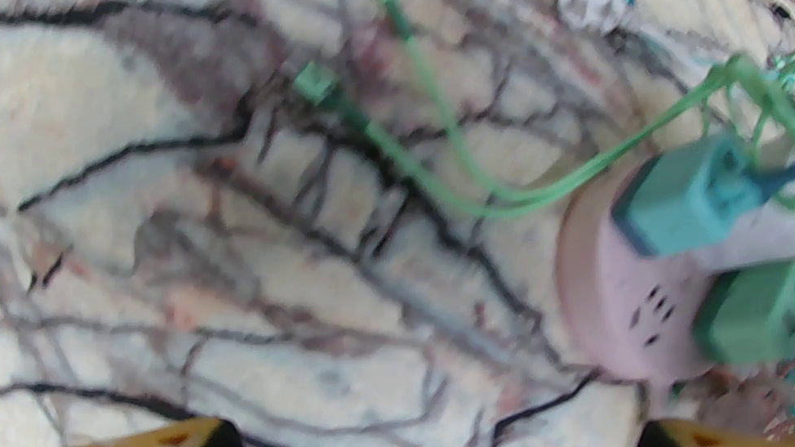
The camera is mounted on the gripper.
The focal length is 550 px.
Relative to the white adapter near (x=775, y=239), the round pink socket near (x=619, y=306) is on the left in the image.
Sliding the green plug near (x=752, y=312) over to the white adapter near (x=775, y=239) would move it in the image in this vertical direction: up.
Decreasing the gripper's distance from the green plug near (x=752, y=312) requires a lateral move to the right.
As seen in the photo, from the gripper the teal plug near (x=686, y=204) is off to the right.
